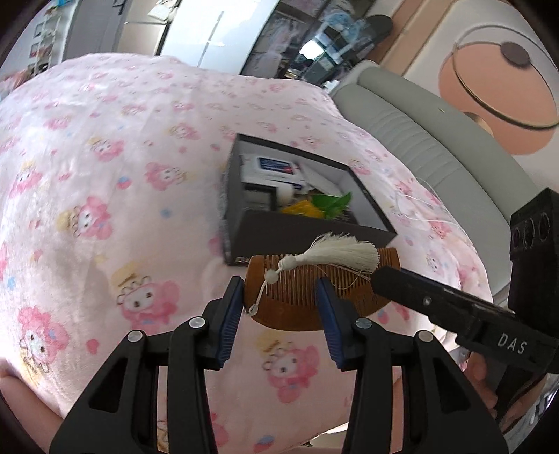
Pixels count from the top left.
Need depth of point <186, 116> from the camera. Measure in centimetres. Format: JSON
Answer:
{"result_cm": 52.7}
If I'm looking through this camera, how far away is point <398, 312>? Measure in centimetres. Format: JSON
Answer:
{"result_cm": 36.1}
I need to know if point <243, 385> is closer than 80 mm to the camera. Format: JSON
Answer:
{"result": false}
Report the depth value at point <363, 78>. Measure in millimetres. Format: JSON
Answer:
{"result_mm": 1123}
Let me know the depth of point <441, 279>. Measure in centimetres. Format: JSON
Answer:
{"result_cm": 43.3}
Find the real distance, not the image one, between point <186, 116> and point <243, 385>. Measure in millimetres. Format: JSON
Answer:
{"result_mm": 646}
